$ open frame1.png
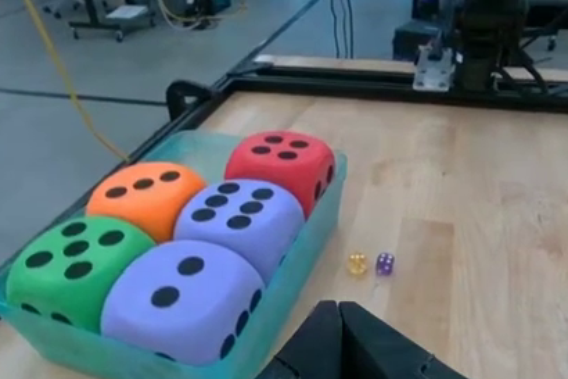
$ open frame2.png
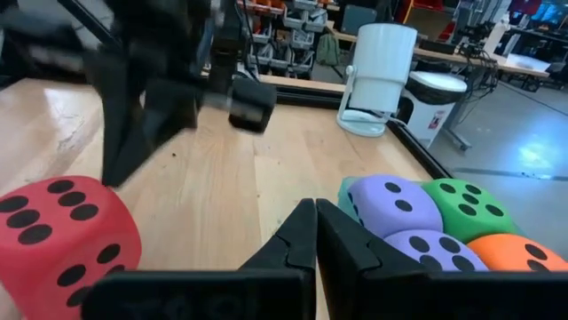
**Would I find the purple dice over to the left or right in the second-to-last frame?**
Left.

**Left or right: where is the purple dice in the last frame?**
Right.

